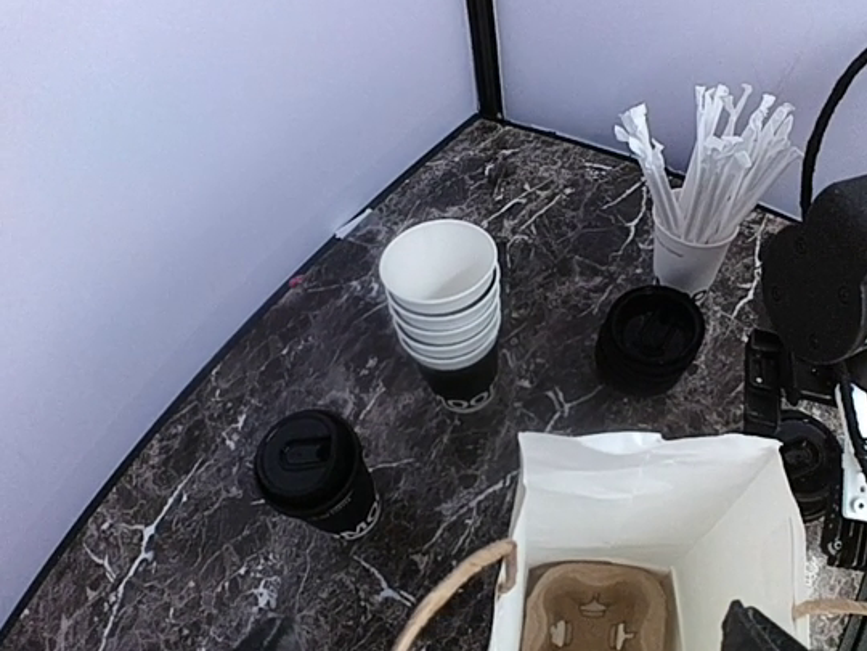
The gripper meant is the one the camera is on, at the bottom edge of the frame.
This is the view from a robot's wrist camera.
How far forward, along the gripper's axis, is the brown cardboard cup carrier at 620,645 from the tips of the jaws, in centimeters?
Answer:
18.8 cm in the pointing direction.
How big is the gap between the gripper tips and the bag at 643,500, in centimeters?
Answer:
Looks like 18.5 cm.
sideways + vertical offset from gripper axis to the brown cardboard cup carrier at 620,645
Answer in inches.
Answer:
Go 3.4 in right and 10.2 in down.
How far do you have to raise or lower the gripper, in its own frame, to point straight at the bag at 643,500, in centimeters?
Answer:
It's 8.5 cm down.
